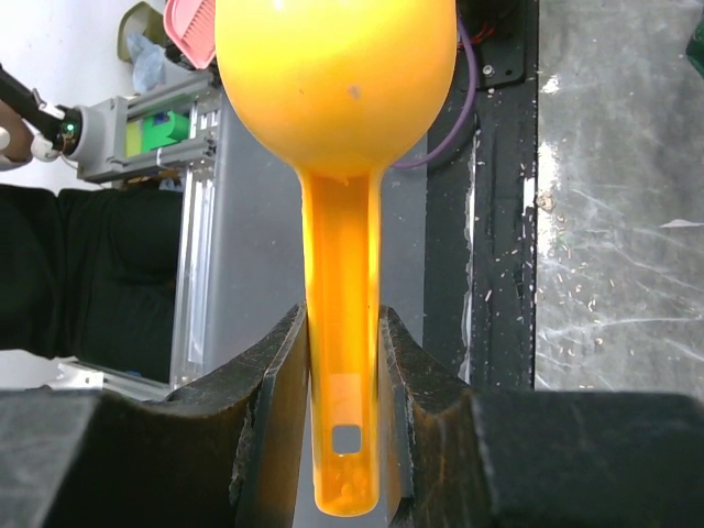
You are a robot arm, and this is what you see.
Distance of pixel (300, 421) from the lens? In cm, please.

About 11.7 cm from the camera.

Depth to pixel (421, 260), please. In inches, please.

That's 19.3 in.

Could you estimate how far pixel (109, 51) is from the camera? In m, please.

It's roughly 2.099 m from the lens.

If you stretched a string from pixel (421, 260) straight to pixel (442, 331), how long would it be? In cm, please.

~8.3 cm

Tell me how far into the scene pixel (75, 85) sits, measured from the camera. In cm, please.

About 200.3 cm from the camera.

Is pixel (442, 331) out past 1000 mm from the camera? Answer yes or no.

No

